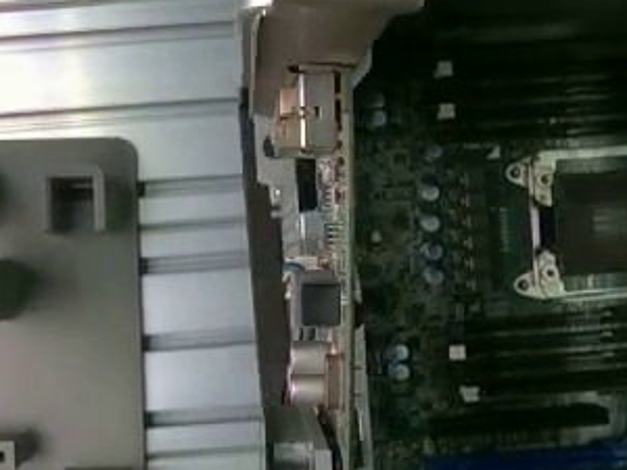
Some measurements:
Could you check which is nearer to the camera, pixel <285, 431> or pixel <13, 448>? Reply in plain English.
Closer: pixel <285, 431>
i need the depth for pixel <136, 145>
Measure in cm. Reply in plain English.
The camera is 42.2 centimeters from pixel <136, 145>.
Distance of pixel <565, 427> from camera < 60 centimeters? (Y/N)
Y.
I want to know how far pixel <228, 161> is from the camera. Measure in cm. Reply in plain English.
42.5 centimeters from the camera.
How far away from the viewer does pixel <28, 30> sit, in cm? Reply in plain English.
Depth: 42.0 centimeters.
